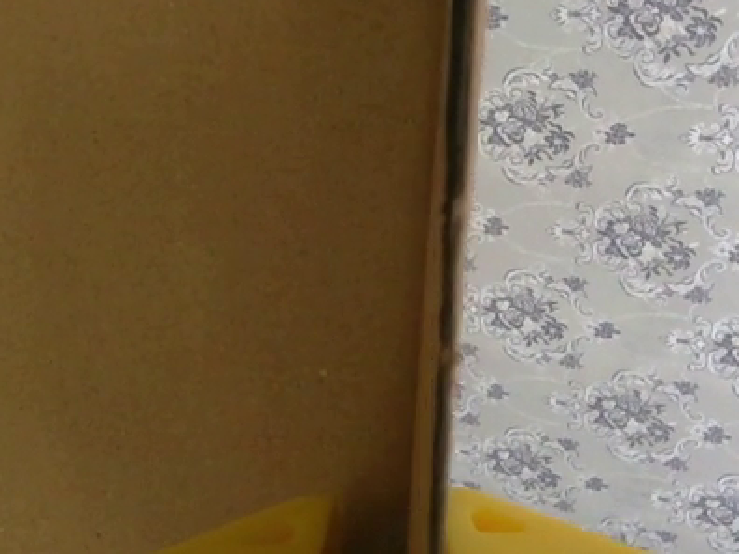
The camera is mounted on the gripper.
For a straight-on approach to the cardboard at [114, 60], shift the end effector 38 mm to the left and 52 mm up.
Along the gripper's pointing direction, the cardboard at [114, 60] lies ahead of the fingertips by 36 mm.
